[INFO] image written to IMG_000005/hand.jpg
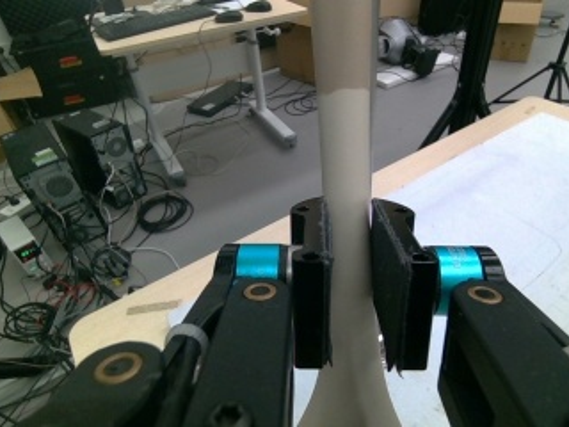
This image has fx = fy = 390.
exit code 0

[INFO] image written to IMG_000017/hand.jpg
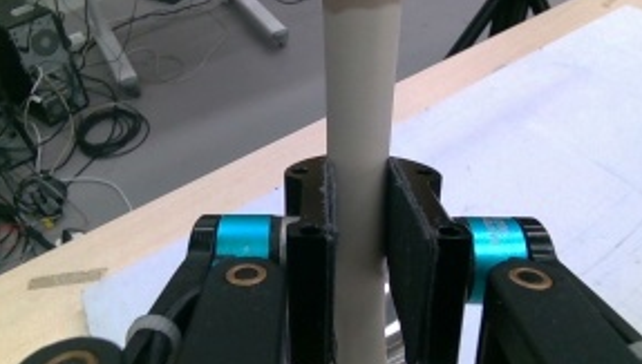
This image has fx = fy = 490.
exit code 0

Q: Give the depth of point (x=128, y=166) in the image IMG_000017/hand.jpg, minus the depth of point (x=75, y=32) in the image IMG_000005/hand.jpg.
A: -0.88 m
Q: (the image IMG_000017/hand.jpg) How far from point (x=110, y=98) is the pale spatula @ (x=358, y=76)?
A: 1.69 m
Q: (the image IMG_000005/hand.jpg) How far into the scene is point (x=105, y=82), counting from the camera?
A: 2.40 m
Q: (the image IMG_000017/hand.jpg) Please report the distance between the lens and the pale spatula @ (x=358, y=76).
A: 0.09 m
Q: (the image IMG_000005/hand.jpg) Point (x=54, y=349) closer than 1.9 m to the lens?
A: Yes
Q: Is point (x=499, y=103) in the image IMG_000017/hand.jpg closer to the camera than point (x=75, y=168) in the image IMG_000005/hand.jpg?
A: Yes
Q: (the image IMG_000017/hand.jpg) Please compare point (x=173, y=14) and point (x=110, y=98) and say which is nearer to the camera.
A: Point (x=110, y=98)
